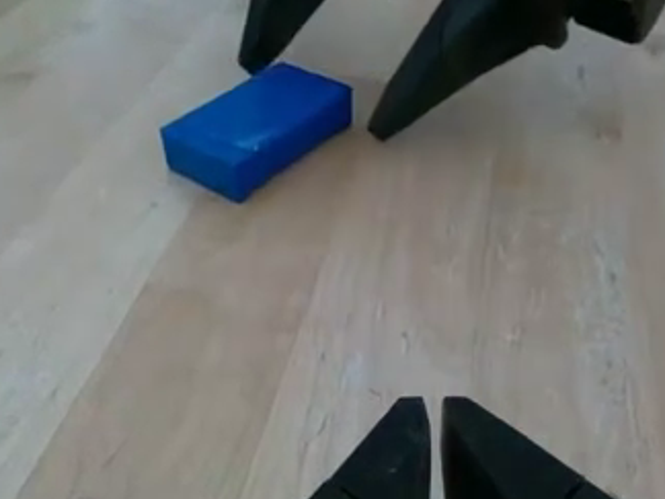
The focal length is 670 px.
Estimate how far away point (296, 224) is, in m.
0.208
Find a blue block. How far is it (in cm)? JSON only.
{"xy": [243, 138], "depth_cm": 21.3}
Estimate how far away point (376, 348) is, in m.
0.174
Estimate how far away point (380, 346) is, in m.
0.174
